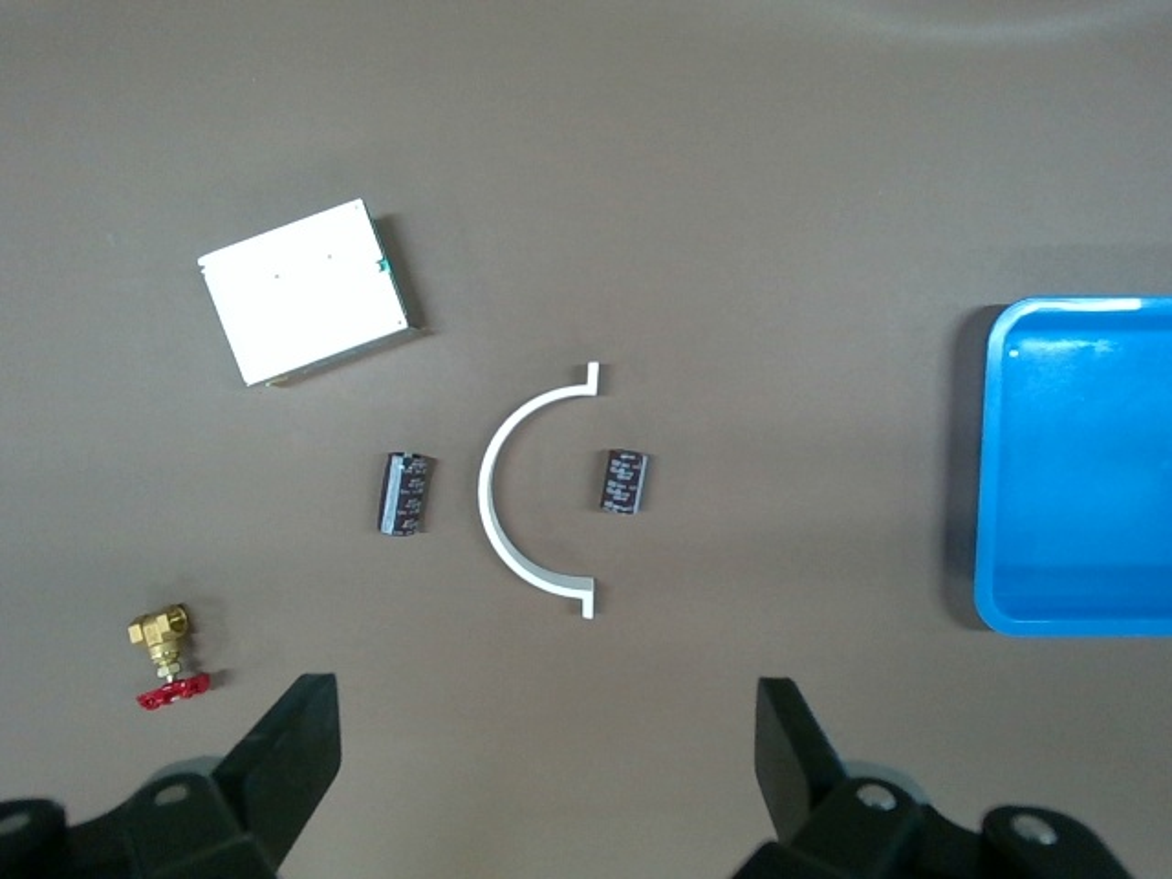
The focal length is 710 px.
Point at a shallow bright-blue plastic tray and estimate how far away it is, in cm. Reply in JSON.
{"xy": [1075, 444], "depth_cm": 56.9}
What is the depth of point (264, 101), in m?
0.541
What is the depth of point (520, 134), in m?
0.544
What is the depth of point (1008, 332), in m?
0.531
